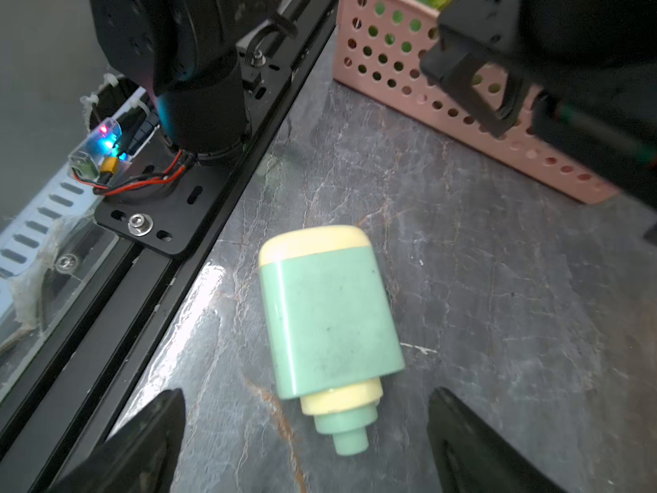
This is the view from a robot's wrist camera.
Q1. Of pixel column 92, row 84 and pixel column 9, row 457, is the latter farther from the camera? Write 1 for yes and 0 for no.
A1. 0

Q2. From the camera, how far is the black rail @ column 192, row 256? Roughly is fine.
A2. About 7 inches

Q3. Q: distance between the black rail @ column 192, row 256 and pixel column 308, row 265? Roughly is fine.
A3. About 4 inches

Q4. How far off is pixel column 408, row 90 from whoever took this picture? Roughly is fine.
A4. About 10 inches

